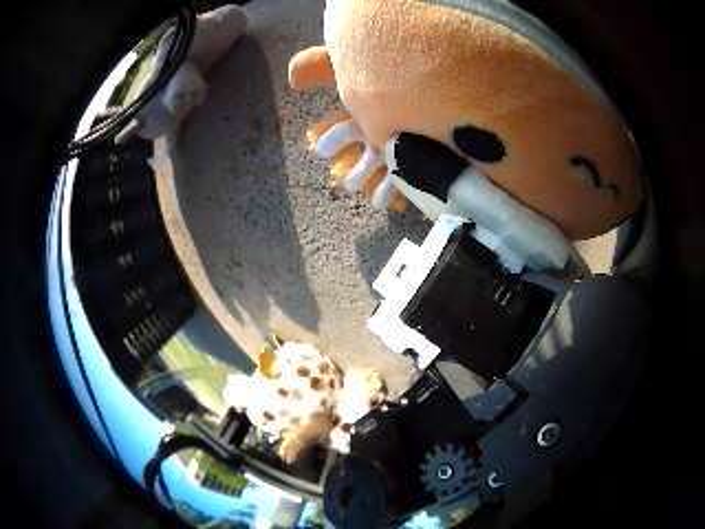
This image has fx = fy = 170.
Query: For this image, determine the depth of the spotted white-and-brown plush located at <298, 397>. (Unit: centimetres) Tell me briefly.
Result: Close to 9.6 cm.
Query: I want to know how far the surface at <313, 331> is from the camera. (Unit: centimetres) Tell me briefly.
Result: The surface at <313, 331> sits about 13.4 cm away.
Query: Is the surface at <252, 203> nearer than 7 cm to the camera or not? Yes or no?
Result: no
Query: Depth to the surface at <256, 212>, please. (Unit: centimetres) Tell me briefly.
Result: Depth: 9.7 cm.
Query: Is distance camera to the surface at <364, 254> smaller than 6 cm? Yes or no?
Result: no
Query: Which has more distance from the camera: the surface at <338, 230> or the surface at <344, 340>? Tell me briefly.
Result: The surface at <344, 340> is further.
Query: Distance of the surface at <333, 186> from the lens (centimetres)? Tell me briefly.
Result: I'd estimate 8.3 cm.
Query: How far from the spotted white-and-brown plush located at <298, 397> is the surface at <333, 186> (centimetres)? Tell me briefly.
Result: 14.2 cm
